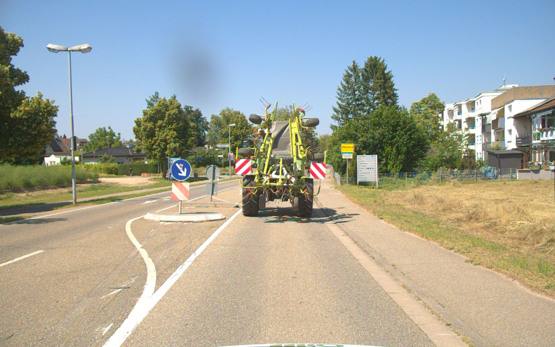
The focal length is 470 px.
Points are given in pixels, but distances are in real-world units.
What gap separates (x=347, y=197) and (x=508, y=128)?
3976 cm

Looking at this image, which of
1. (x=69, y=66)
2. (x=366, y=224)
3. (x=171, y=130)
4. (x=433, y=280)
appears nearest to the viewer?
(x=433, y=280)

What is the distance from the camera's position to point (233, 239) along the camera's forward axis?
10508mm

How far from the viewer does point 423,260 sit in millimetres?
7758

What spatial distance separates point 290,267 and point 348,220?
6.67 meters

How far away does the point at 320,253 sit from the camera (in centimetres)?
875

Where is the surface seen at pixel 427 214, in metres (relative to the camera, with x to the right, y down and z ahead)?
(4.64, 1.32, 14.90)

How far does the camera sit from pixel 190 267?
7334mm

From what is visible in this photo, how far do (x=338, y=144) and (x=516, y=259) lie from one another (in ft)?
111

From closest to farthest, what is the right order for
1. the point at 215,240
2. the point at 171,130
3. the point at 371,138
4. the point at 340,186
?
the point at 215,240 → the point at 340,186 → the point at 371,138 → the point at 171,130

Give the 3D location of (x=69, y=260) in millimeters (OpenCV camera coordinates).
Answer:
(-3524, 1427, 7748)

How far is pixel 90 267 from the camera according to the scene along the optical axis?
729cm

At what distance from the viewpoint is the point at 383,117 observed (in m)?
38.9

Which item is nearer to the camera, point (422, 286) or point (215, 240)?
point (422, 286)

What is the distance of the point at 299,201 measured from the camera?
42.9ft

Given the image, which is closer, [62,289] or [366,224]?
[62,289]

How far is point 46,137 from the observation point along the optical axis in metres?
19.4

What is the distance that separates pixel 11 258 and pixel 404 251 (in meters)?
6.95

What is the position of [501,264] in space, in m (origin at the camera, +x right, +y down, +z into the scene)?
(3.32, 1.35, 7.05)

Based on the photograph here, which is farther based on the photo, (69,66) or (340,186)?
(340,186)

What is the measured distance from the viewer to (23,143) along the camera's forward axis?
19.2 m

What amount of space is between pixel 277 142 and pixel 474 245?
5.60 metres

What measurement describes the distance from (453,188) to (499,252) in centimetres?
2417
